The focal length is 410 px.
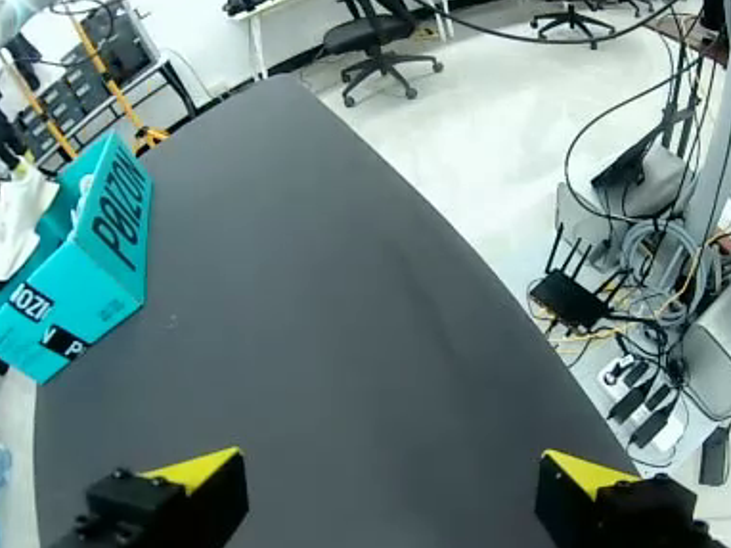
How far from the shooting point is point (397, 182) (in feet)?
1.691

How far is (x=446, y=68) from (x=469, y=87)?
35.1 centimetres

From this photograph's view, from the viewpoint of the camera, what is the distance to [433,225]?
450 mm

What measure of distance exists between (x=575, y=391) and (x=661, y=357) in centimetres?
79.0

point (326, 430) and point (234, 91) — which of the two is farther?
point (234, 91)

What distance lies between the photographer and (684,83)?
1.697 m

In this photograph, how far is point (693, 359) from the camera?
705 mm

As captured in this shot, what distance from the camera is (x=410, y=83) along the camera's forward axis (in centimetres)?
234.1

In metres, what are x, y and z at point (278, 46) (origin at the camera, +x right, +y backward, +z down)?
(-0.742, -2.964, -1.922)

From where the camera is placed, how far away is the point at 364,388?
0.353 m

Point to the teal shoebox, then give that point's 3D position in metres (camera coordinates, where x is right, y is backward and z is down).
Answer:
(79, 259), at (-0.374, -0.432, -0.029)

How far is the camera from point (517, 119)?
1.828 meters

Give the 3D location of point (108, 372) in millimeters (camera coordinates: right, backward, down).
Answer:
(-366, -474, 128)

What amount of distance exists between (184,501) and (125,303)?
1.765ft

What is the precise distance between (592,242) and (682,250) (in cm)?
26.4

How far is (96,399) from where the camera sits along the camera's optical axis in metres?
0.451

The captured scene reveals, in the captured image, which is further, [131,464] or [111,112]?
[111,112]

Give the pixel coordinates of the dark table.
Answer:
[337, 251]

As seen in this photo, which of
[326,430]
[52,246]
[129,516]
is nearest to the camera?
[129,516]
